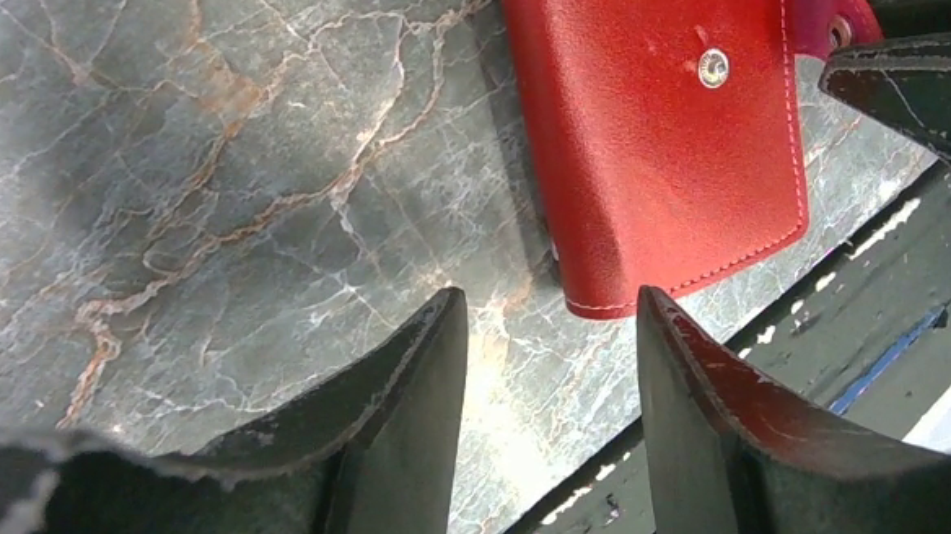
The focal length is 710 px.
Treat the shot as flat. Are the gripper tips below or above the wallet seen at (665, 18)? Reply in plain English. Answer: The gripper tips appear below the wallet seen at (665, 18) in the shot.
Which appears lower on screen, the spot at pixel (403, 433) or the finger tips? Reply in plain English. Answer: The spot at pixel (403, 433) is lower in the picture.
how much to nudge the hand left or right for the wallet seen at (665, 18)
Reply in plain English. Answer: Approximately 2.6 centimeters to the right.
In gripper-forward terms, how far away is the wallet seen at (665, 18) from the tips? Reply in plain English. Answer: Something like 5.1 centimeters.
